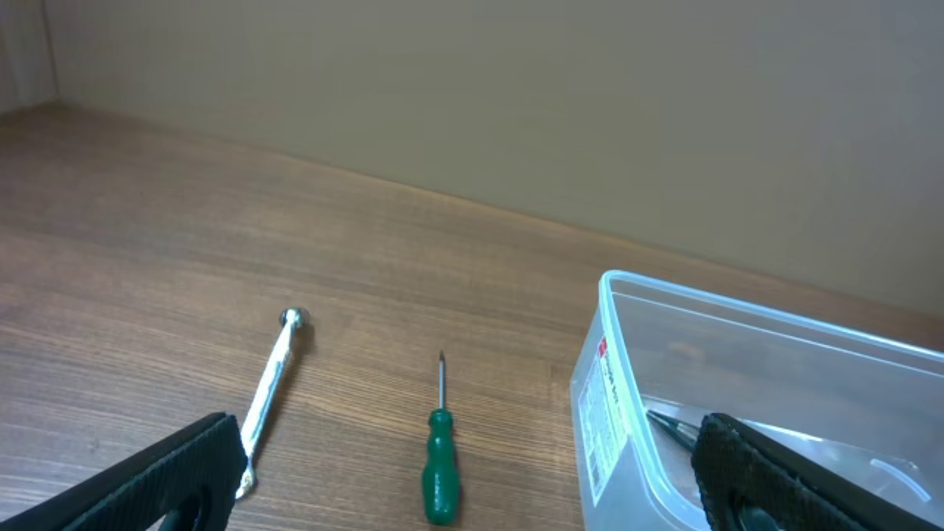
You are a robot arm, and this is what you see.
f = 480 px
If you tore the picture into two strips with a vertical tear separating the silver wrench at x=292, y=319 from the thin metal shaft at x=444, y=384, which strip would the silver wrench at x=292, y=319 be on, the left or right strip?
Left
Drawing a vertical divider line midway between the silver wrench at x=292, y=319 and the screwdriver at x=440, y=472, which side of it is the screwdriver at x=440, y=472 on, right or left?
Right
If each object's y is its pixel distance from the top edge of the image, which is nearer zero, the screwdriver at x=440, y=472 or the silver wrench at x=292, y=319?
The silver wrench
